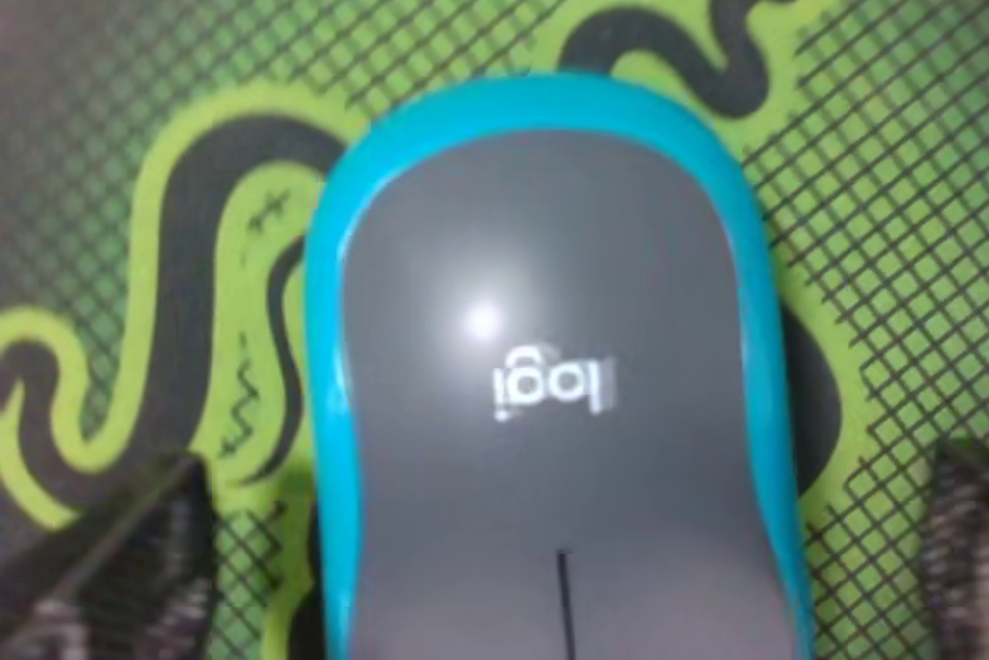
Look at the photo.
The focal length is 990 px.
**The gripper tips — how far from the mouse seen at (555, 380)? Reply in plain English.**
Straight-line range from the fingertips to the mouse seen at (555, 380): 23 millimeters.

